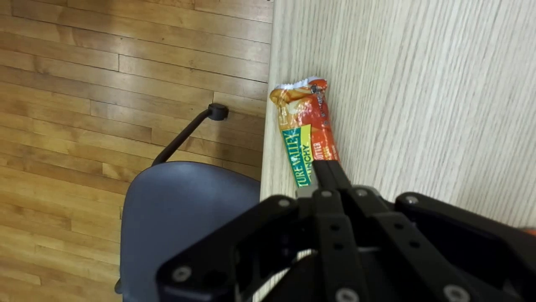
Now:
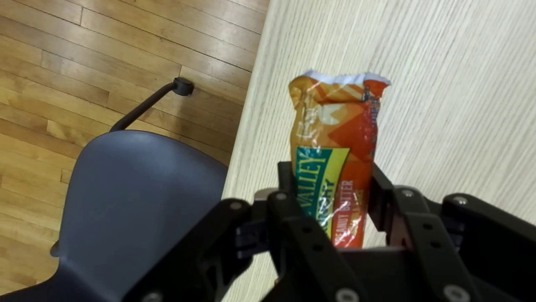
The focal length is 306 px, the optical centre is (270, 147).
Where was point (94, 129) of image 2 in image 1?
[142, 166]
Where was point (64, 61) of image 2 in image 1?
[109, 106]
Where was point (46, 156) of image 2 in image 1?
[105, 197]
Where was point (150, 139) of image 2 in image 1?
[190, 168]
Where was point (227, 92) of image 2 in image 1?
[261, 110]
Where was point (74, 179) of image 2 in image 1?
[125, 216]
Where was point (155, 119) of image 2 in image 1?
[196, 148]
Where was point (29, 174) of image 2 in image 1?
[93, 215]
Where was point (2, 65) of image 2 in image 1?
[59, 119]
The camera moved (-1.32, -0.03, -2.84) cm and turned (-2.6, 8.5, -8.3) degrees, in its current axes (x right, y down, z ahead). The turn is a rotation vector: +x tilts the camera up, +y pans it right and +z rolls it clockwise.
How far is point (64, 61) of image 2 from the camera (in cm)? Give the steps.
Match in image 1: (109, 106)
Lens distortion: small
Corrected for the turn = (109, 106) rotated by (2.6, -8.5, 8.3) degrees = (54, 58)
Shift in x = 54 - 64 = -10 px
Pixels from centre = 54 - 270 = -216 px
Depth = (focal length * move right - pixels from centre * move ahead) / shift = (306 * (-1.32) - (-216) * (-2.84)) / (-10) = (-403.92 - 613.44) / (-10) = -1017.36 / (-10) = 101.7 cm
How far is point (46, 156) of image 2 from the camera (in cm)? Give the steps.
Match in image 1: (105, 197)
Lens distortion: small
Corrected for the turn = (105, 197) rotated by (2.6, -8.5, 8.3) degrees = (37, 157)
Shift in x = 37 - 46 = -9 px, too small to triangulate
Depth ≈ 113.2 cm
